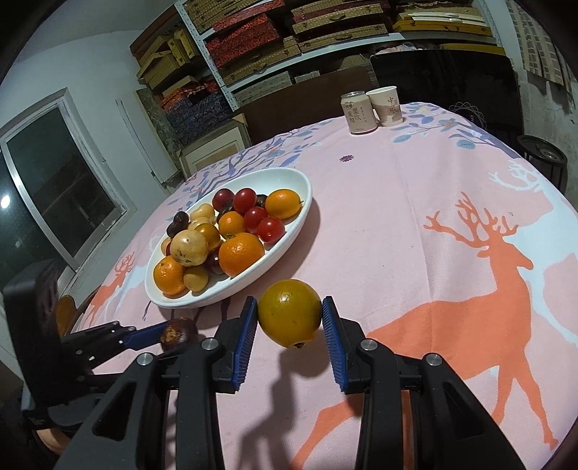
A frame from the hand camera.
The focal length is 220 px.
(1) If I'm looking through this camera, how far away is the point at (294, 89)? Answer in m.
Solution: 1.093 metres
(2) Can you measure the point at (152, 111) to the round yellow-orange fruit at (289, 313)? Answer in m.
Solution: 1.947 metres
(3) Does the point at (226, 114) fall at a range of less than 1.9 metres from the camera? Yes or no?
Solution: Yes
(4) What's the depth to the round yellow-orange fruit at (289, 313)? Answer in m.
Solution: 0.109 metres
